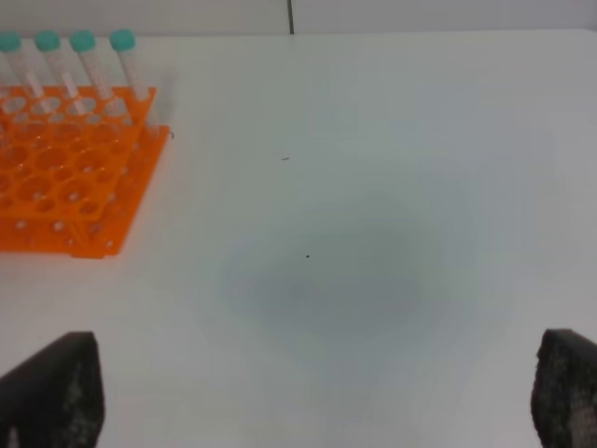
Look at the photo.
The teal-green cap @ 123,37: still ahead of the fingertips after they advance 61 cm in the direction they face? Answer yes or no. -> no
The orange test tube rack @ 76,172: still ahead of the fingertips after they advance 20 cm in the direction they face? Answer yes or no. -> yes
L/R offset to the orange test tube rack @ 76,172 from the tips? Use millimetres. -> 192 mm to the left
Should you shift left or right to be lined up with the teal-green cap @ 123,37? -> left
